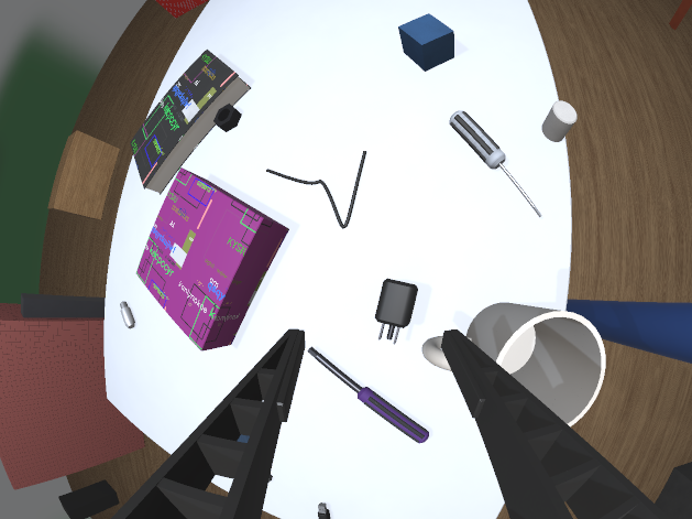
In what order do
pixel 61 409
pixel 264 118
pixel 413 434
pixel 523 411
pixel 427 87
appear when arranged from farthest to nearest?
pixel 61 409
pixel 264 118
pixel 427 87
pixel 413 434
pixel 523 411

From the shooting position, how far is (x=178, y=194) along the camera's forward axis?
0.913 ft

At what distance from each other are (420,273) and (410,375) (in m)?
0.091

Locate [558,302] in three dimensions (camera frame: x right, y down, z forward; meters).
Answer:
(0.187, 0.038, 0.202)

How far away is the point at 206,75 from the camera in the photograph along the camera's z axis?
12.75 inches

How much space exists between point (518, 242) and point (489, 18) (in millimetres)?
299

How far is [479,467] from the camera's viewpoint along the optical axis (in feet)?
0.663

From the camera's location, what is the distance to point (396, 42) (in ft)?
0.900

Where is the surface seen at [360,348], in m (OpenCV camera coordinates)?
(0.013, 0.081, 0.251)

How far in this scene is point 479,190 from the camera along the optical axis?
234mm

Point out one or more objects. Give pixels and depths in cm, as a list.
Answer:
- plug (395, 305): 21.2 cm
- cylinder (559, 121): 18.2 cm
- screwdriver (376, 402): 22.7 cm
- box (208, 258): 25.3 cm
- mug (539, 354): 18.5 cm

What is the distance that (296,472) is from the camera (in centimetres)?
25.5

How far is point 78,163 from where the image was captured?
1300 mm

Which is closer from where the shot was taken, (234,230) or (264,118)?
(234,230)

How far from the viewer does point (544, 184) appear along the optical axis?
0.704ft

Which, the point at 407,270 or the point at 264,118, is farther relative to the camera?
the point at 264,118

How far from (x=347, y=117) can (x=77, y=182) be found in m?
2.200

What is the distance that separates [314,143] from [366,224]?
0.360ft
